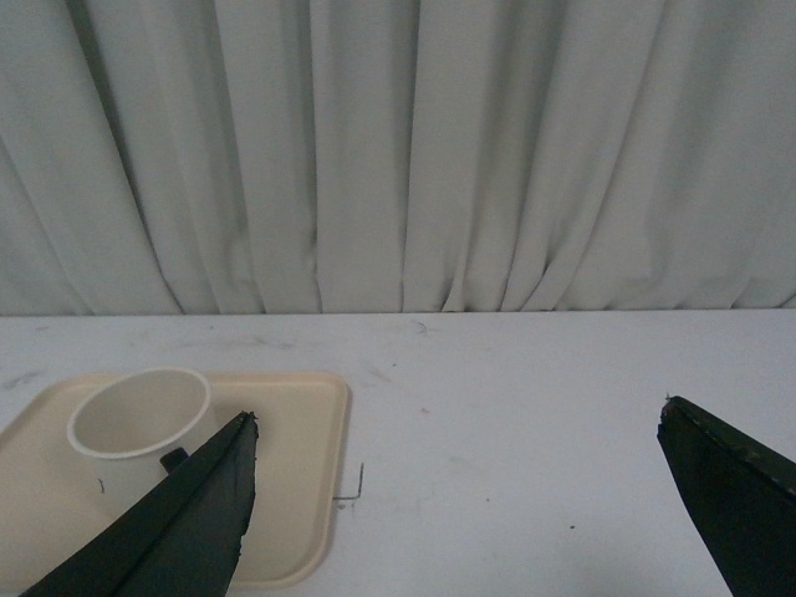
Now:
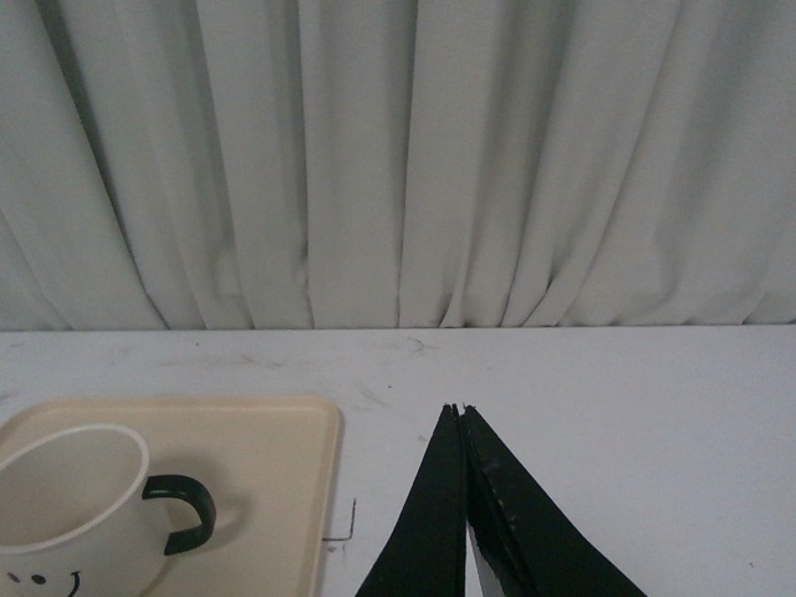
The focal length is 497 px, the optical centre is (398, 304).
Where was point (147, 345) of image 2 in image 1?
[164, 328]
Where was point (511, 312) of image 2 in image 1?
[510, 297]
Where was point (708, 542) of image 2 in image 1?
hidden
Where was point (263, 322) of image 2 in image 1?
[273, 307]
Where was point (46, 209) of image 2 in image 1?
[73, 198]
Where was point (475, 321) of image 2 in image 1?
[475, 305]
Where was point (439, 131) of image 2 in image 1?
[440, 123]
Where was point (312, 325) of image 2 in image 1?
[320, 309]
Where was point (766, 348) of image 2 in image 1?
[753, 331]
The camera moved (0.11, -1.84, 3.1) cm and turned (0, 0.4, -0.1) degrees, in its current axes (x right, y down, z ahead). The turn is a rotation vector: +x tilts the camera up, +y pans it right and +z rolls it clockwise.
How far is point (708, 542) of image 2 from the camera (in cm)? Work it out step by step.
Same point in image 1: hidden, so can't triangulate
Estimated depth ≈ 35.9 cm
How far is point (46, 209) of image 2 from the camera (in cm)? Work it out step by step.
Same point in image 1: (73, 198)
Lens distortion: small
Without the rotation = (73, 198) rotated by (0, -0.4, 0.1) degrees = (68, 197)
Parallax in x = 68 − 46 = 22 px
Pixels from centre = 68 − 398 = -330 px
Depth = (focal length × move right − pixels from centre × move ahead) / parallax = (497 × 0.11 − (-330) × 3.1) / 22 = (54.67 − (-1023)) / 22 = 1077.67 / 22 = 49.0 cm
